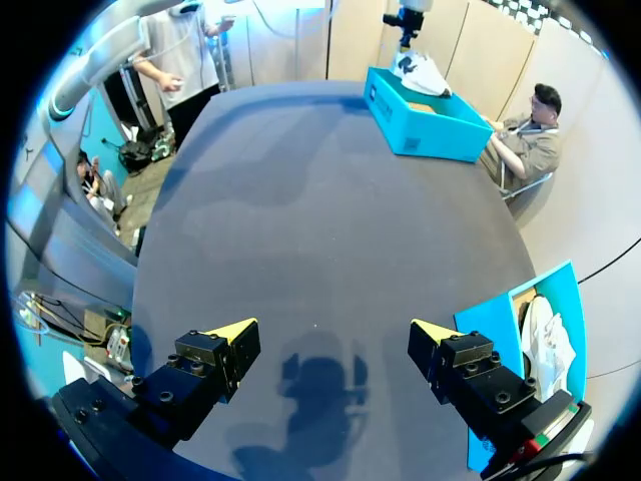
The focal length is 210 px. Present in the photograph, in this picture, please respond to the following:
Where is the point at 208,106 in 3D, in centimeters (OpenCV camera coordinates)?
(-52.7, -58.6, 62.3)

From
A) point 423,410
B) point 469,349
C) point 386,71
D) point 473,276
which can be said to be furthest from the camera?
point 386,71

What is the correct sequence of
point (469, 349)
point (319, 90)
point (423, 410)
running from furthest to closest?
point (319, 90) > point (423, 410) > point (469, 349)

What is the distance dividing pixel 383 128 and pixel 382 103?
82 millimetres

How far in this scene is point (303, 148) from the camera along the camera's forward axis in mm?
488

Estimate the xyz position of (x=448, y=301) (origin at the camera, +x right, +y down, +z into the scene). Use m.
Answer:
(0.208, 0.100, 0.338)

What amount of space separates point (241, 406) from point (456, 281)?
44.0cm

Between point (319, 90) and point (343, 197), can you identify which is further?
point (319, 90)

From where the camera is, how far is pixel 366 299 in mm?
334

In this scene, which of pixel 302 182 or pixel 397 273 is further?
pixel 302 182

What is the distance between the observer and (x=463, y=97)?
1657mm

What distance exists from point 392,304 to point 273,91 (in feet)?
2.85

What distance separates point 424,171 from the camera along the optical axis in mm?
482

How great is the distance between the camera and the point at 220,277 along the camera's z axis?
332 millimetres

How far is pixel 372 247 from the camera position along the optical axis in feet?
1.24

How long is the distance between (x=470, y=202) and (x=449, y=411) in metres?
0.47

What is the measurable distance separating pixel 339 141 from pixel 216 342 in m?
0.54

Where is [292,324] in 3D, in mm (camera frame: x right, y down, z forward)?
(-64, 121, 309)

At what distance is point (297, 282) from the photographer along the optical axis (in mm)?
339

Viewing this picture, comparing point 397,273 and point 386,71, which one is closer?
point 397,273

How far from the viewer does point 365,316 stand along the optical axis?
1.053 ft

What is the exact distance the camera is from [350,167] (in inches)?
18.28

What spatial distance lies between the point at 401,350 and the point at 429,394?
10.1 cm
